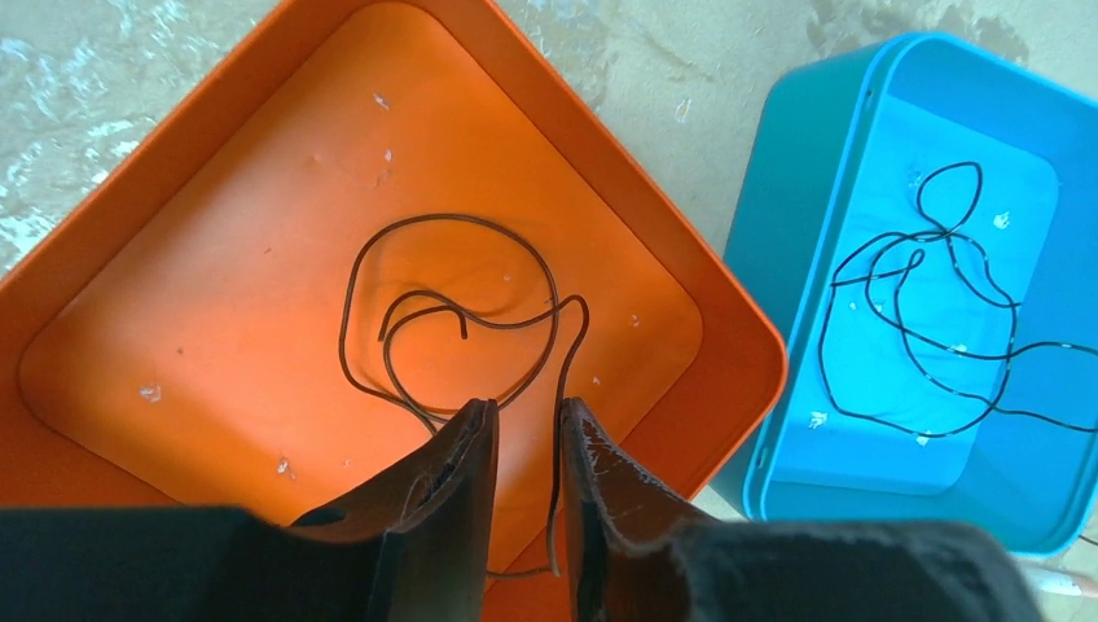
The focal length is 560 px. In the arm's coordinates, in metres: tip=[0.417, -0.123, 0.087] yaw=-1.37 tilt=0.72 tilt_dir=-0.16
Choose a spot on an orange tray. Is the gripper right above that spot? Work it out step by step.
Orange tray: pixel (382, 113)
Where the gripper would land: (482, 352)
Error right in the picture ≈ -0.033 m
Error up in the picture ≈ 0.086 m
Picture right, in the arm's axes = (cos(yaw), sin(yaw)) = (cos(-1.37), sin(-1.37)) = (0.199, -0.980)
Picture up, in the arm's axes = (-sin(yaw), cos(yaw)) = (0.980, 0.199)
Move = error right · picture right + error up · picture up = -0.033 · (0.199, -0.980) + 0.086 · (0.980, 0.199) = (0.078, 0.049) m
New position = tip + move = (0.417, -0.123) + (0.078, 0.049) = (0.495, -0.074) m
Distance to move = √(0.078² + 0.049²) = 0.092 m
Lined up (within 0.02 m)? 0.092 ≥ 0.02, so no
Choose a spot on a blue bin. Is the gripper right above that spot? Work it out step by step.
Blue bin: pixel (909, 106)
Where the gripper would land: (482, 352)
Error right in the picture ≈ 0.192 m
Error up in the picture ≈ 0.102 m
Picture right, in the arm's axes = (cos(yaw), sin(yaw)) = (cos(-1.37), sin(-1.37)) = (0.199, -0.980)
Picture up, in the arm's axes = (-sin(yaw), cos(yaw)) = (0.980, 0.199)
Move = error right · picture right + error up · picture up = 0.192 · (0.199, -0.980) + 0.102 · (0.980, 0.199) = (0.138, -0.168) m
New position = tip + move = (0.417, -0.123) + (0.138, -0.168) = (0.555, -0.291) m
Distance to move = √(0.138² + (-0.168)²) = 0.217 m
Lined up (within 0.02 m)? 0.217 ≥ 0.02, so no
